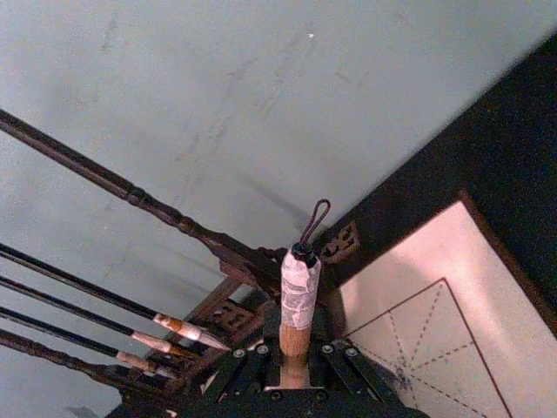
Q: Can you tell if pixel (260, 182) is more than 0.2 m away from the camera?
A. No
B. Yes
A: B
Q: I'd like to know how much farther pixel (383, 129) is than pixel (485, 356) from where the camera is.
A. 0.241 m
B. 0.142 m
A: B
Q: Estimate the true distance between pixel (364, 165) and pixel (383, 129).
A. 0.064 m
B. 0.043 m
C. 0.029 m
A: B
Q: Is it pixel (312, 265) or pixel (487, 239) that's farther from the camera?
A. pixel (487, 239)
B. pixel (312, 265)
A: A
